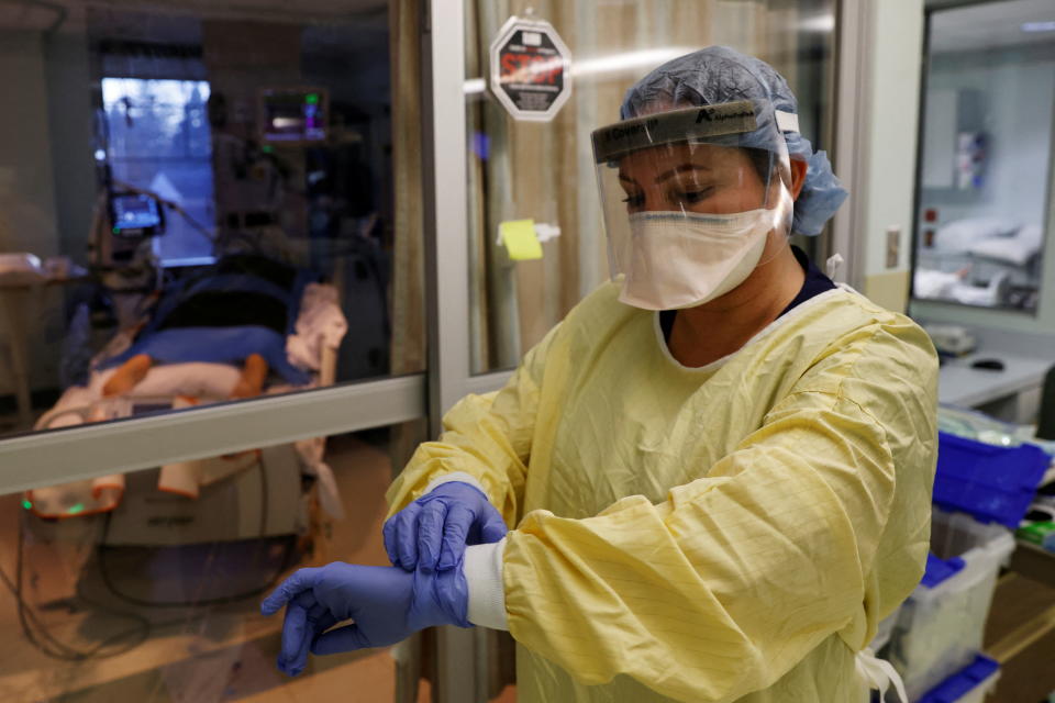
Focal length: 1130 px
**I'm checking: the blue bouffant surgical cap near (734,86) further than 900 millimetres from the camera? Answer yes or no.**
yes

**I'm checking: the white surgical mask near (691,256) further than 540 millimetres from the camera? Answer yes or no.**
yes

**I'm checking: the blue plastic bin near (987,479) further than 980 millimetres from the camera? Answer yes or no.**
yes

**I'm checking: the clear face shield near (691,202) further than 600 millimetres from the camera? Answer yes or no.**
yes

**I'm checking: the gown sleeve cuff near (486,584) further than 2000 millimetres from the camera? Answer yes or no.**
no

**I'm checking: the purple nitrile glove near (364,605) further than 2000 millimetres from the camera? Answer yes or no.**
no

